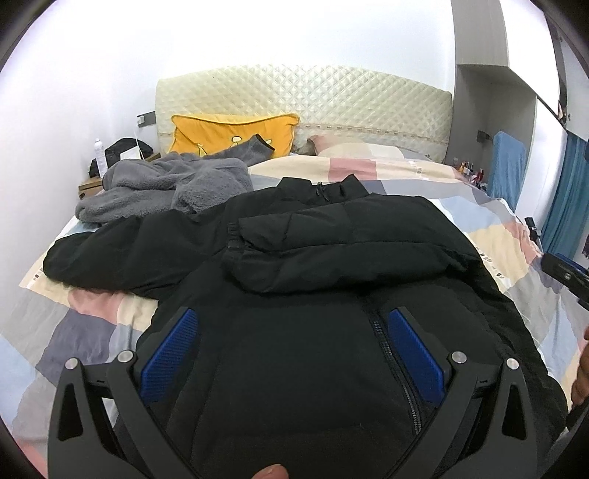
Q1. From the camera's point of view, is the point at (133,135) or the point at (170,369) farther away?
A1. the point at (133,135)

Q2. From the camera's point of view, is the point at (381,128) or the point at (197,281) farther away?
A2. the point at (381,128)

Q3. From the camera's point of view, is the point at (302,132) or the point at (443,227) farther away?
A3. the point at (302,132)

Q4. What is the distance between the point at (302,132) and the point at (443,227), measured point to point? A rough figure will do.
A4. ~37 inches

Q5. From the point at (170,369), how far is the point at (381,128)? A rough figure will do.
A5. ~51 inches

Q6. Check whether the distance from the camera to the point at (439,223) exceeds 30 inches.
A6. no

Q7. What's the as-the-crow-flies distance from the point at (197,281) to the point at (133,135)? A rough figure will do.
A7. ~57 inches

